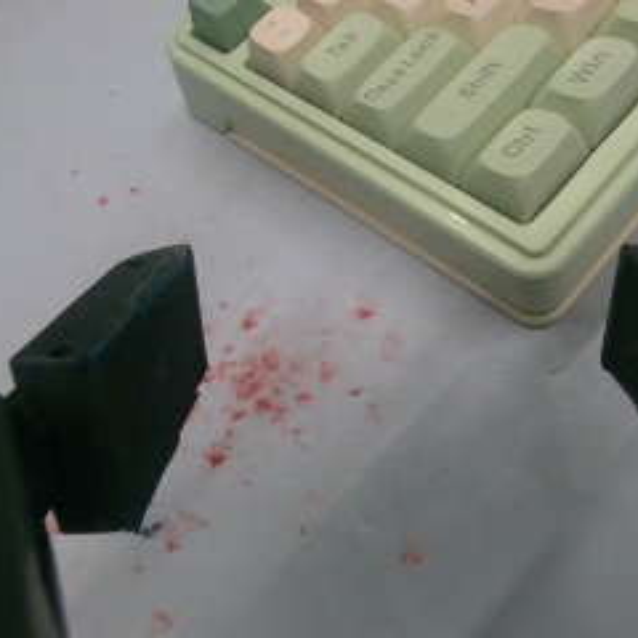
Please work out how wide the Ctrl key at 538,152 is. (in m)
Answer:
0.023 m.
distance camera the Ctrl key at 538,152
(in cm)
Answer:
11.6 cm.
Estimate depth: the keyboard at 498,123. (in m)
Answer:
0.126 m.
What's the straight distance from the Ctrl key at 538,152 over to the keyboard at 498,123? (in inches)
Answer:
0.6 in.
